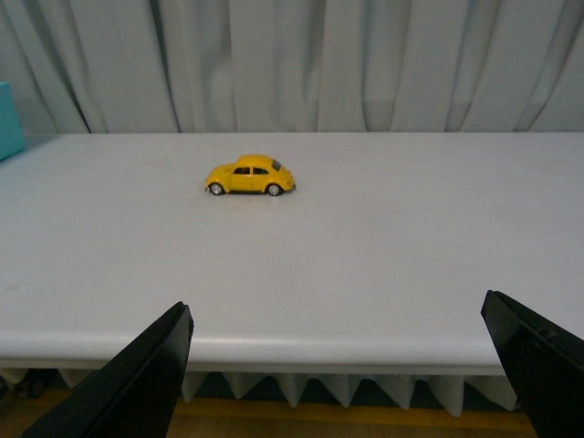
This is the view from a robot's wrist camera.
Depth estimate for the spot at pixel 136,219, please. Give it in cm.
~47cm
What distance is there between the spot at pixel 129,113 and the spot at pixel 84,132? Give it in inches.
~5in
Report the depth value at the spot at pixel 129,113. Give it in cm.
~69cm
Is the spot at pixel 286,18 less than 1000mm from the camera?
yep
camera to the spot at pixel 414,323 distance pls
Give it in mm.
~311mm
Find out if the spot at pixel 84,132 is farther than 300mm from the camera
yep
